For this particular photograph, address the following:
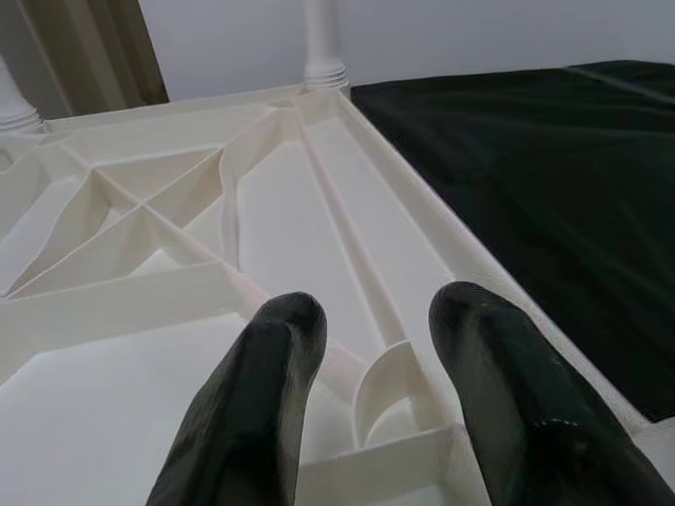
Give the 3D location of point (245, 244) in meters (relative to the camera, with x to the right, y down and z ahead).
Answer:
(-0.059, -0.006, 0.260)

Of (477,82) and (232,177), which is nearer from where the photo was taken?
(232,177)

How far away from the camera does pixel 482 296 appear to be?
3.45 inches

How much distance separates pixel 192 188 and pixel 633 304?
0.267 metres

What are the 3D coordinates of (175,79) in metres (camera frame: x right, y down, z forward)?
(-0.221, -0.232, 0.558)

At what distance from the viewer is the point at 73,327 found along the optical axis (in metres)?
0.202

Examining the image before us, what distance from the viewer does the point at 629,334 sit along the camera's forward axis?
188 mm

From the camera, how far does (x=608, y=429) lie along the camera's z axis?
59 millimetres

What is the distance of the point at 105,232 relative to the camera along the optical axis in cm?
23.5

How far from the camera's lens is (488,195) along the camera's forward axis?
30.3 centimetres

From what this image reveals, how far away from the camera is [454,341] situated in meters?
0.090

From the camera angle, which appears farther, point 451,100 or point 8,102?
point 451,100

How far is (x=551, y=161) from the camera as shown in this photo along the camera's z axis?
13.42 inches

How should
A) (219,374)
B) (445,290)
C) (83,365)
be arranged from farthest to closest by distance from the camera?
(83,365), (445,290), (219,374)

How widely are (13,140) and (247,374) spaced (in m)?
0.431

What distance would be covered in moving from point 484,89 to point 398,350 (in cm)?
45.9

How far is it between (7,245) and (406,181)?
266 mm

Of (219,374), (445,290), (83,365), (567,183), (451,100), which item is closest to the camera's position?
(219,374)

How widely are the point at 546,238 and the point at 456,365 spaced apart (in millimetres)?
194

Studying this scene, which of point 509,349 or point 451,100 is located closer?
point 509,349

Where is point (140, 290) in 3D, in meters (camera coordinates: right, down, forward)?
(-0.094, 0.017, 0.198)

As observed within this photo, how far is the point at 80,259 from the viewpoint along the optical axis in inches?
8.78

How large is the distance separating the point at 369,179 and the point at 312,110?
0.560ft
